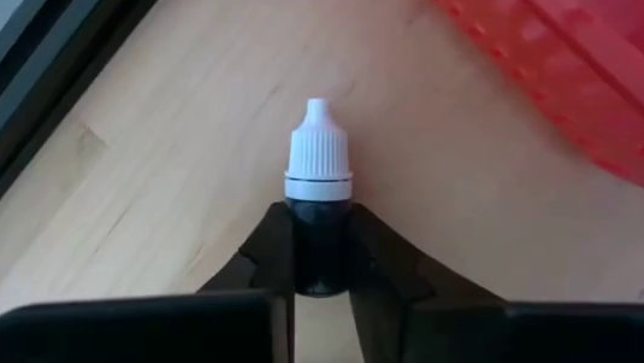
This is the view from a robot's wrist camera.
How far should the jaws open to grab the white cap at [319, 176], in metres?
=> Probably around 0.013 metres.
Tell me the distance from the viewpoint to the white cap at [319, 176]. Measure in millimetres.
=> Somewhere near 86 millimetres.
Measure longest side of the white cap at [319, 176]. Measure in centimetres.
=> I make the white cap at [319, 176] about 2.3 centimetres.
